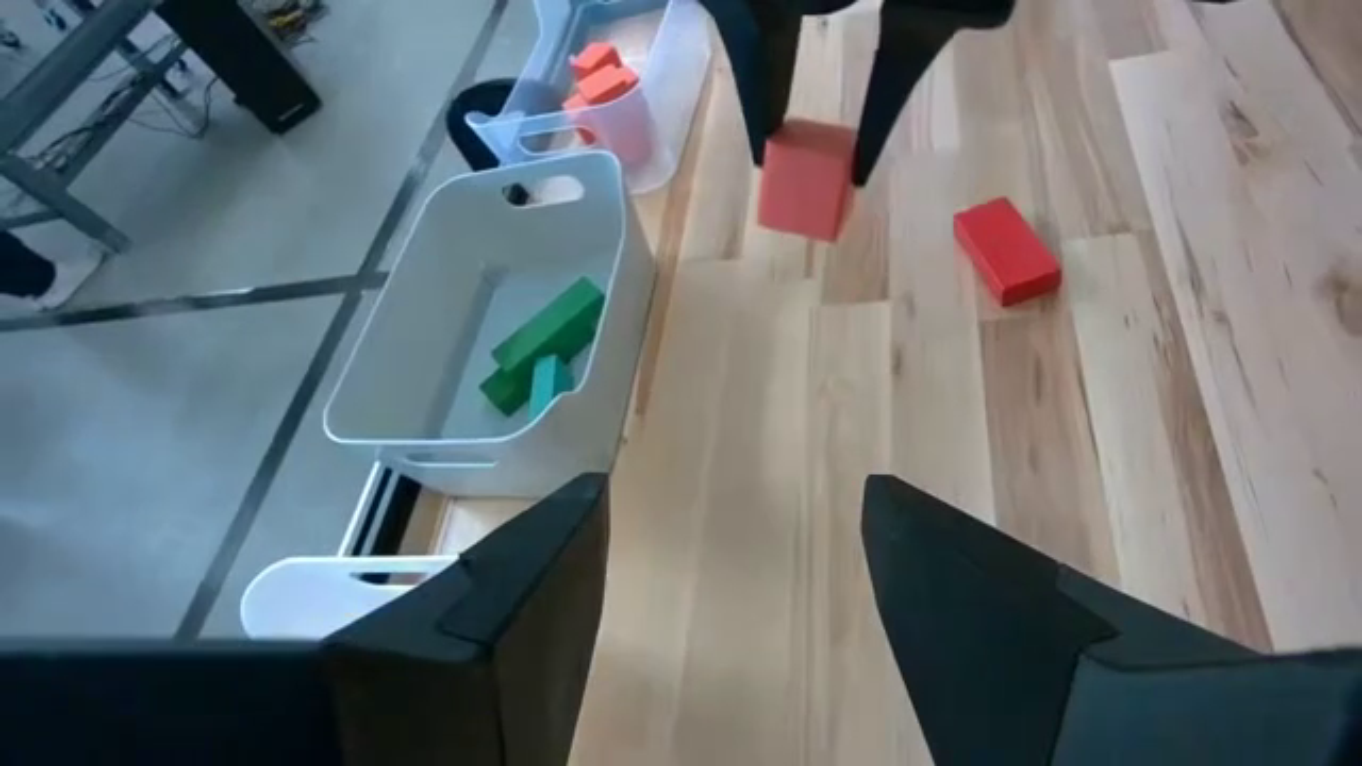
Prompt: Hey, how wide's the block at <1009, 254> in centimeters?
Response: 3.6 centimeters

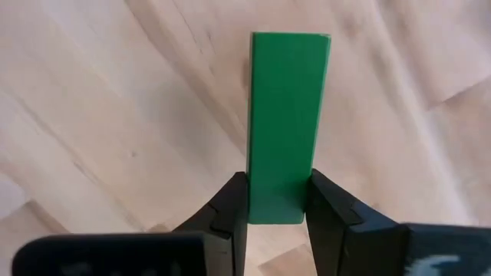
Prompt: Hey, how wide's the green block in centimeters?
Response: 2.4 centimeters

